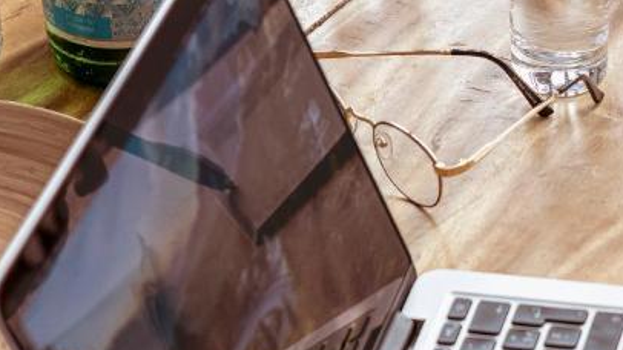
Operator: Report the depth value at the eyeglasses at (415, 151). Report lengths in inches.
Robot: Close to 46.1 in.
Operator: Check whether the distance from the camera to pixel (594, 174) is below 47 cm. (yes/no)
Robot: no
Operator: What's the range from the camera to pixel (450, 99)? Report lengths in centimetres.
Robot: The camera is 120.7 cm from pixel (450, 99).
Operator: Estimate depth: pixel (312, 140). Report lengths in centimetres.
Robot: The camera is 103.3 cm from pixel (312, 140).
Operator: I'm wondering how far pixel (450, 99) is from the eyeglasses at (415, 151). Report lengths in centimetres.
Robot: Around 4.4 cm.
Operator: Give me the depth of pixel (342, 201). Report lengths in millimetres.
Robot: Its depth is about 1043 mm.
